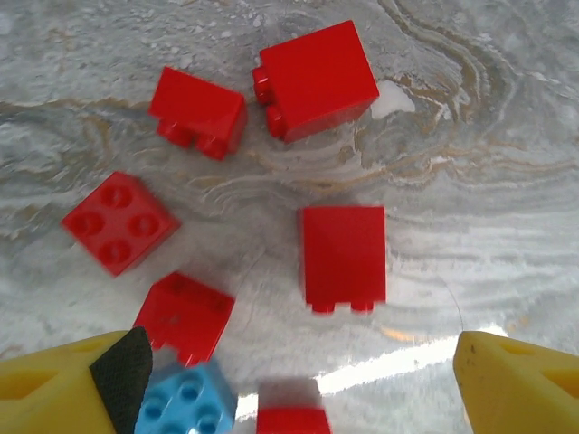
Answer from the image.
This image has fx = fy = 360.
Break down the path from the hand to the light blue studded brick at <185, 402> into its three gripper-frame parts.
Answer:
Travel 4.5 centimetres to the left, 5.8 centimetres down and 2.7 centimetres forward.
